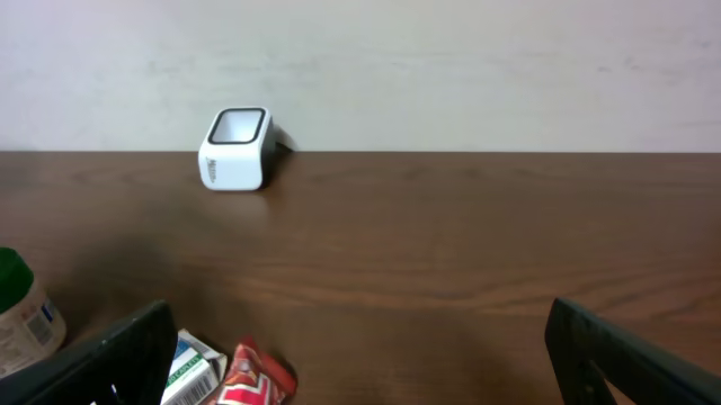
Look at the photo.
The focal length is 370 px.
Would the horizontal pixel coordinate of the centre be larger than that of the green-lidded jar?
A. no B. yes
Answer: B
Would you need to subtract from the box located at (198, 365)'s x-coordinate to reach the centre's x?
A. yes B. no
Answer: B
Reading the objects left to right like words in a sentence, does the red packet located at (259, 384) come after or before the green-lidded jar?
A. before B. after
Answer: B
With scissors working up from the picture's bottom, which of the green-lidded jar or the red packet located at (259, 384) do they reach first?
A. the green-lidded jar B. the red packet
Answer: B
